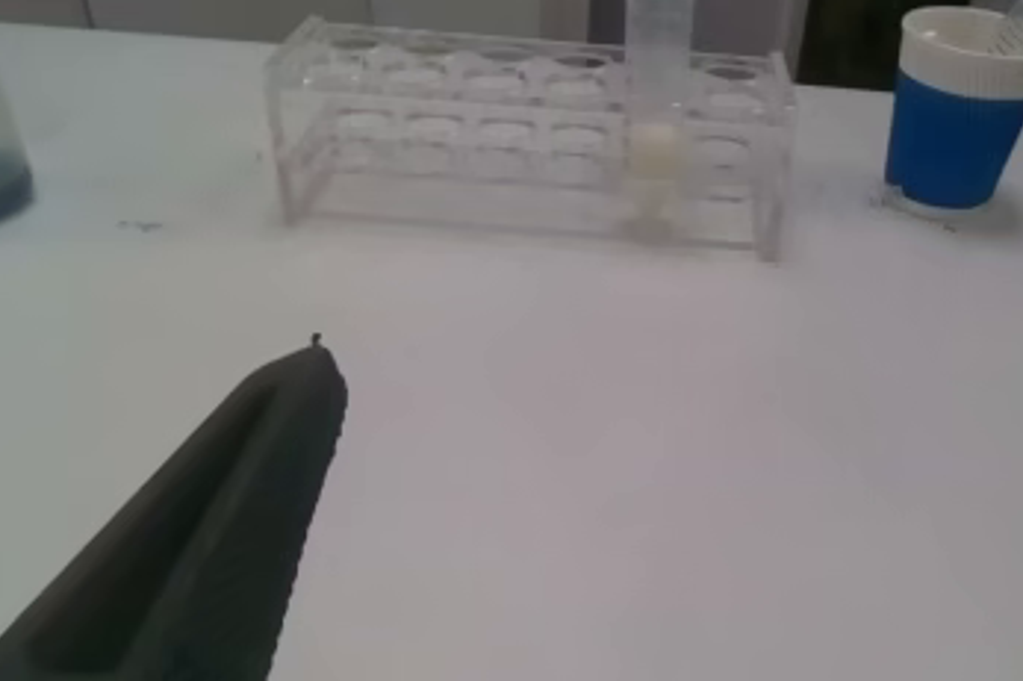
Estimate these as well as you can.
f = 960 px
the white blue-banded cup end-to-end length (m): 0.105
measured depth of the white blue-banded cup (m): 0.454
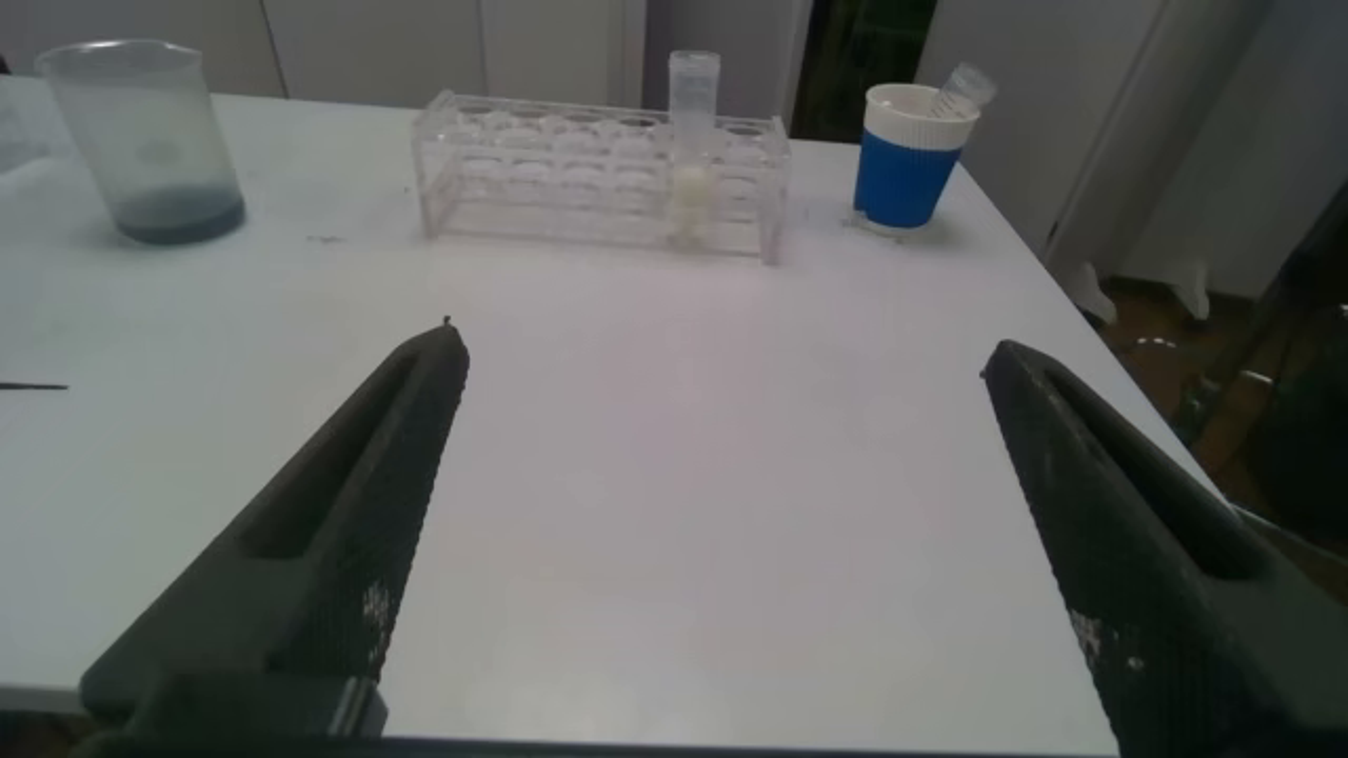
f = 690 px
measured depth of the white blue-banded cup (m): 0.455
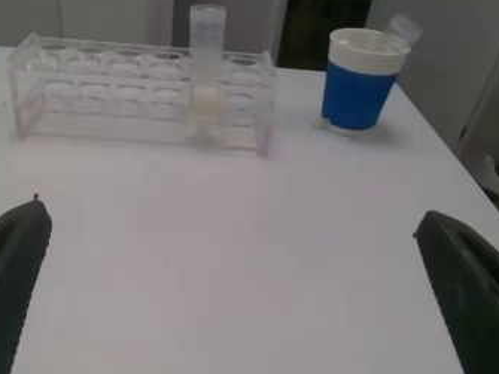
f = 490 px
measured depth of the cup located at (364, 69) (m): 0.455
